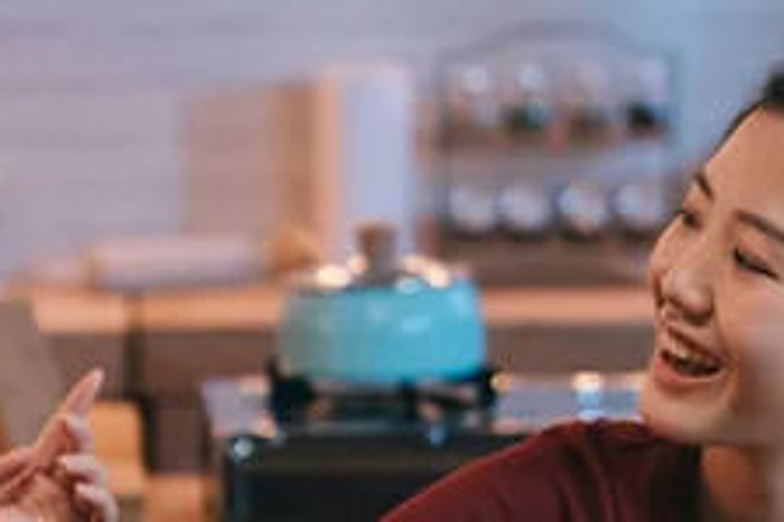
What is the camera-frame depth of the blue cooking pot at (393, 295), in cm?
335.5
